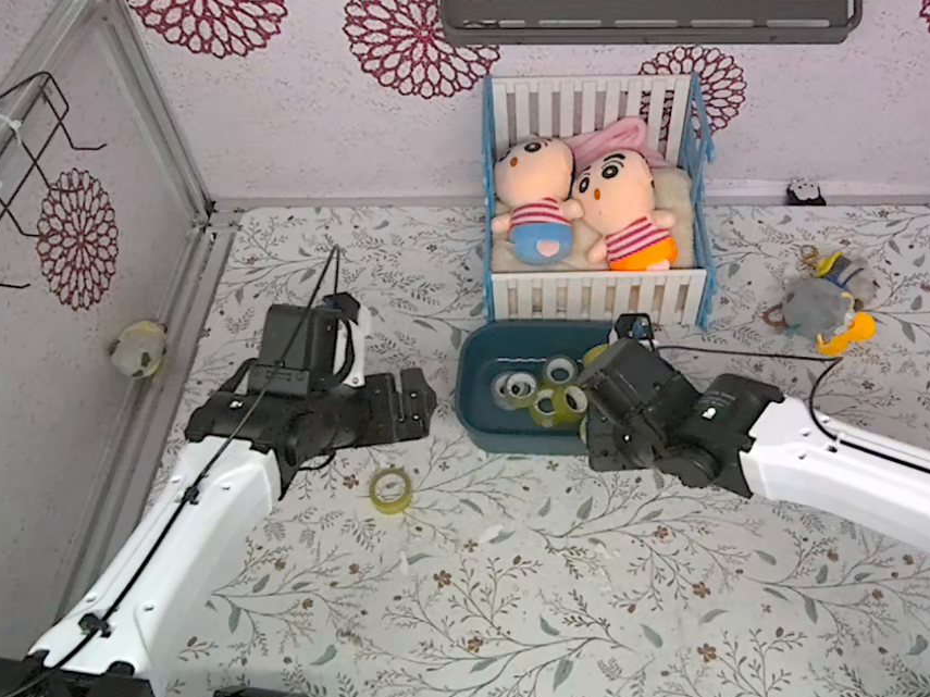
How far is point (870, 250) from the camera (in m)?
1.191
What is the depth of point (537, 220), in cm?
107.3
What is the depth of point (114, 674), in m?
0.417
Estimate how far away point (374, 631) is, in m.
0.847
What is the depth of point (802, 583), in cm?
87.8
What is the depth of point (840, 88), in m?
1.150
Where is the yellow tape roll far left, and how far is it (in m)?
(391, 490), 0.945 m
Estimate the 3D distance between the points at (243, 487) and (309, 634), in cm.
38.6
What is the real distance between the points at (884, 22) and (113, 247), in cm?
105.6
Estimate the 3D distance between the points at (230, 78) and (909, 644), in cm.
107.9
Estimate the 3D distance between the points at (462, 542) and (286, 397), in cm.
34.6
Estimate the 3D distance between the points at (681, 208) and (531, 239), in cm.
21.1
